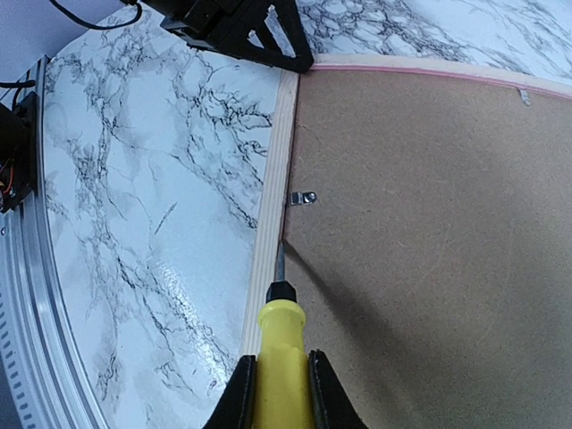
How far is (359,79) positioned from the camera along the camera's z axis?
217mm

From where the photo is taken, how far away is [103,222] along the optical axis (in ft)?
0.751

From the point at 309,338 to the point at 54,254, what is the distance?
0.767 feet

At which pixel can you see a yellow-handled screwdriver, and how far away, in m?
(284, 344), 0.091 m

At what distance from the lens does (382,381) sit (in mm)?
146

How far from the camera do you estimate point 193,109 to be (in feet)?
0.826

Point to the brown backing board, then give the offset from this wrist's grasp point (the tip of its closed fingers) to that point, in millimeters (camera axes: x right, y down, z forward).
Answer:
(430, 223), offset (90, -45, 77)

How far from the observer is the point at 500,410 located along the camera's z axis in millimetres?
123

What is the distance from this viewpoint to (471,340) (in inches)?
5.59

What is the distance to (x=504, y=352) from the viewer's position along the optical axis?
134 mm

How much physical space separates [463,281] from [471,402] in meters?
0.074

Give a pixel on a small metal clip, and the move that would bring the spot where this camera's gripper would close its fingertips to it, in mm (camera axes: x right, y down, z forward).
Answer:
(304, 197), offset (15, -61, 98)

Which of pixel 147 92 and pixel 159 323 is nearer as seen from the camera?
pixel 159 323

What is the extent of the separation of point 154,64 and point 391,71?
0.243 metres

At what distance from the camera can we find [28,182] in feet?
0.856

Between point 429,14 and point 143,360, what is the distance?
1.335ft

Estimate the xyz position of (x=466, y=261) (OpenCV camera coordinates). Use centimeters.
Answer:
(11.1, 2.9, 15.8)

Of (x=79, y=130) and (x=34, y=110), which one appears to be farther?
(x=34, y=110)

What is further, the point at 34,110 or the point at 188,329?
the point at 34,110

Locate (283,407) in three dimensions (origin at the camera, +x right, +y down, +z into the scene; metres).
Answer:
(0.001, 0.047, 0.065)
